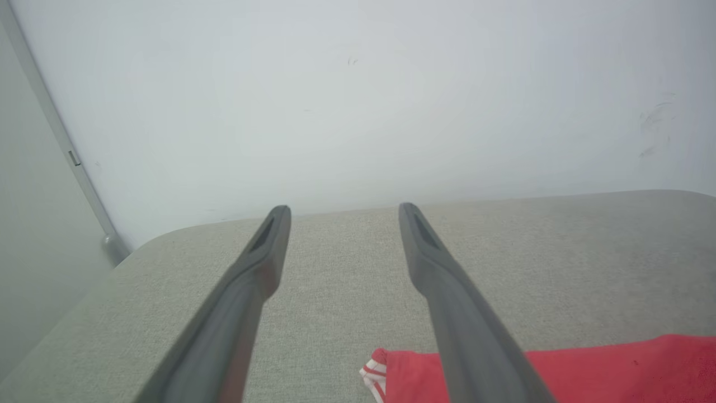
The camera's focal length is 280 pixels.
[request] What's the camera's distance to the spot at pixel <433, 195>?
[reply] 70.3cm
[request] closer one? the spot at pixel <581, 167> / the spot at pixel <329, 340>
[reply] the spot at pixel <329, 340>
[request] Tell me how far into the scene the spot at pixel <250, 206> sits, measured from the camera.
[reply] 71.1cm
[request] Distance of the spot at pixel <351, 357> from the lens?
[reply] 24.7cm
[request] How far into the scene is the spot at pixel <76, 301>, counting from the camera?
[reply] 61.0cm
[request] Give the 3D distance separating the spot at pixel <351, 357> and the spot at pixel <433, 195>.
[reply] 51.8cm
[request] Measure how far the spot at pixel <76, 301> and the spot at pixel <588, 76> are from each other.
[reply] 129.4cm
